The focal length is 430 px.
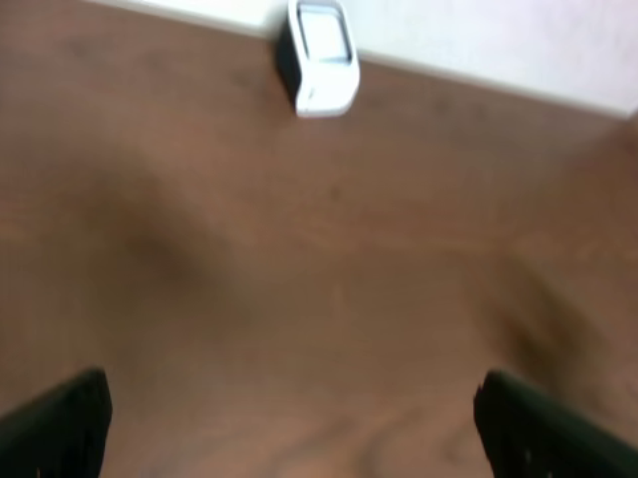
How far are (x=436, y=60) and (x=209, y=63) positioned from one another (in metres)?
0.387

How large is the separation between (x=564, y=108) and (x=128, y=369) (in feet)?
2.930

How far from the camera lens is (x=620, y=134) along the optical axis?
90.6 cm

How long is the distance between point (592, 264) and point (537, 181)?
151mm

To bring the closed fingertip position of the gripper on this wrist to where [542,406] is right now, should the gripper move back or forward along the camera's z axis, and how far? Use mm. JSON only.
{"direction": "back", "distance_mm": 20}

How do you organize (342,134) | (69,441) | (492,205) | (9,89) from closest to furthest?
(69,441) → (9,89) → (342,134) → (492,205)

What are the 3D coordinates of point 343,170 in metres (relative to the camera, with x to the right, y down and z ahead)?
(0.030, -0.087, 0.553)

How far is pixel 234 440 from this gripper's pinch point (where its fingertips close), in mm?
309

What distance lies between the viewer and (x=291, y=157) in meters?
0.528

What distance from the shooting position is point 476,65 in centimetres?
75.4

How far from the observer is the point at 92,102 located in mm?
449

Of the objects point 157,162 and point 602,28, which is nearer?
point 157,162

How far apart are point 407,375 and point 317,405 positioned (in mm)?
110

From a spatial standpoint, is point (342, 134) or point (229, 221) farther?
point (342, 134)

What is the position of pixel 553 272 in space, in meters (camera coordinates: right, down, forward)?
(0.331, 0.048, 0.631)

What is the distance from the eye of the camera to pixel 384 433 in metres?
0.422

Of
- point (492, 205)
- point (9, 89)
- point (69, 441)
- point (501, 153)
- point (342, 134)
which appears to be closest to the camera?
point (69, 441)

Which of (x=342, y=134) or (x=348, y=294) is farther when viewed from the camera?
(x=342, y=134)

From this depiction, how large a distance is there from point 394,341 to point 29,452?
43.3 cm

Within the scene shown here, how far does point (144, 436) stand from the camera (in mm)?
337

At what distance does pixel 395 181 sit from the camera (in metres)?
0.582

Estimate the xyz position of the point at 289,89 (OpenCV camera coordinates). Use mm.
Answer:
(-40, -197, 566)

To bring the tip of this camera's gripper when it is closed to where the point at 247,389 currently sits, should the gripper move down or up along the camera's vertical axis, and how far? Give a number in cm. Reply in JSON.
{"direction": "down", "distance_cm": 10.3}

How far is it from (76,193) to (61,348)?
0.150 metres

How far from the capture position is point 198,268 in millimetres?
418

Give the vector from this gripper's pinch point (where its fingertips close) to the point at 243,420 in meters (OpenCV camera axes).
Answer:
(-0.059, 0.125, 0.279)

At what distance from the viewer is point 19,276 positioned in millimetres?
349
